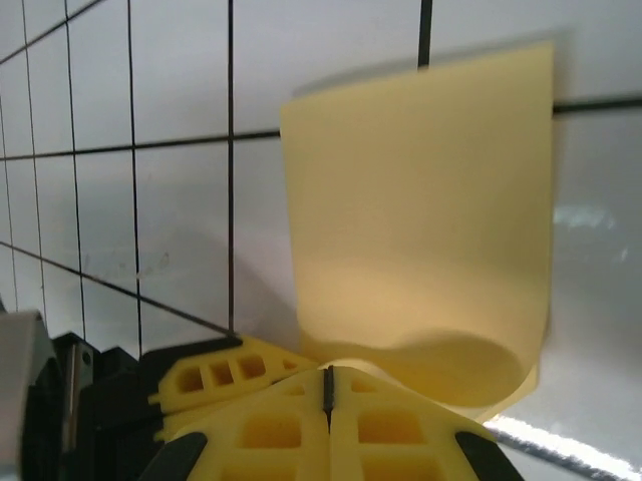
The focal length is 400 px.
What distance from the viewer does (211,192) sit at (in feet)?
0.681

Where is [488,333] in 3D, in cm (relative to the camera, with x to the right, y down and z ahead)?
(5.3, 2.8, 12.4)

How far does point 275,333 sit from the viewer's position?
0.612 feet

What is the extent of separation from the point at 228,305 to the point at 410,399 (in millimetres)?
149

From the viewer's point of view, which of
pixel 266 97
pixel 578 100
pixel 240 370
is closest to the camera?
pixel 578 100

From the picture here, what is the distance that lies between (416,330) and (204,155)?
14.1cm

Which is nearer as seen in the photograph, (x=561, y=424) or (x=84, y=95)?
(x=561, y=424)

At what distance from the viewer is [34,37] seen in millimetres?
351

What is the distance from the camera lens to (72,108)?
0.313 m

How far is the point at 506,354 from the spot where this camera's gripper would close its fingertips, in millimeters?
62

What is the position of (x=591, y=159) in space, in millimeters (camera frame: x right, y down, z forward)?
(71, -22, 103)

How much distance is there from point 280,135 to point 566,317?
126mm

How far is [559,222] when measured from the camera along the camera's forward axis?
0.109 metres

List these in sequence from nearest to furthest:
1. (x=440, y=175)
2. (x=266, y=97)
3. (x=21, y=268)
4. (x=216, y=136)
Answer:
(x=440, y=175) < (x=266, y=97) < (x=216, y=136) < (x=21, y=268)

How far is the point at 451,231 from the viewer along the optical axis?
0.422 feet

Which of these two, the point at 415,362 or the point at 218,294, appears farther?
the point at 218,294

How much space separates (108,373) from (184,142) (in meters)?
0.124

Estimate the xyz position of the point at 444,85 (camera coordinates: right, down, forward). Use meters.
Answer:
(0.040, -0.051, 0.126)

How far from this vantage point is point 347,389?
78 mm

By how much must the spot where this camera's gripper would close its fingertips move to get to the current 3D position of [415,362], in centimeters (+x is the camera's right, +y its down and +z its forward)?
(3.2, 0.8, 4.8)

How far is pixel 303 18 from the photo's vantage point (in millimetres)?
159

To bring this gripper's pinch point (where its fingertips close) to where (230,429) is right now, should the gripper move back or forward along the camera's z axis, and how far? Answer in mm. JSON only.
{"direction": "back", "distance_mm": 28}

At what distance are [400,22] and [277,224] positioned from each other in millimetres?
93

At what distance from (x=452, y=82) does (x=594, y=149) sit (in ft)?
0.148

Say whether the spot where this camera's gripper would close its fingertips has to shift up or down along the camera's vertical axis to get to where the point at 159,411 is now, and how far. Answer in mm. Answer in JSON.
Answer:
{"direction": "down", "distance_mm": 23}

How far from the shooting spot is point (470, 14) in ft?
0.389
